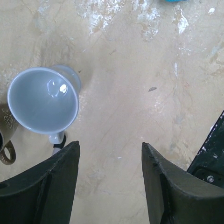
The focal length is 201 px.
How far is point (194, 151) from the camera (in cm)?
39.7
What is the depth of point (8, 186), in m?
0.072
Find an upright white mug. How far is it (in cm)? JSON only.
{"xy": [44, 100], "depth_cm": 30.4}
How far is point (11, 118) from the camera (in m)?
0.309
